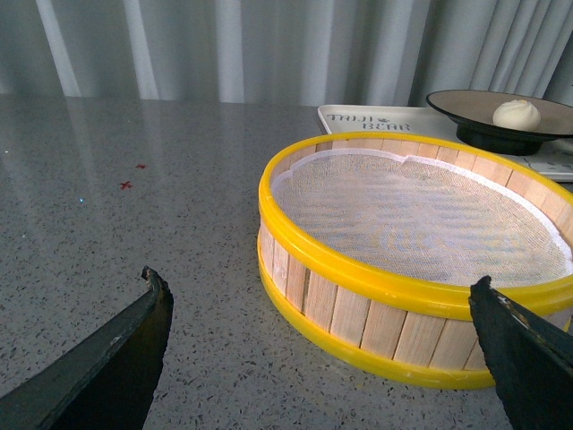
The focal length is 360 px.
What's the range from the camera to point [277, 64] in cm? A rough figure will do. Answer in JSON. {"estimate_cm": 66}
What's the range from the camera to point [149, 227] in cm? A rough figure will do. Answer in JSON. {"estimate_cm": 31}
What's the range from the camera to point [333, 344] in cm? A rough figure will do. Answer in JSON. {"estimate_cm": 20}
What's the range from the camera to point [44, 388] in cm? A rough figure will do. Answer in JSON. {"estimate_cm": 6}
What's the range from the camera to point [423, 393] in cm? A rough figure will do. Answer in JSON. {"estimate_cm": 19}
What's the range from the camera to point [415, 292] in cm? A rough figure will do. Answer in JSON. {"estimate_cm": 16}
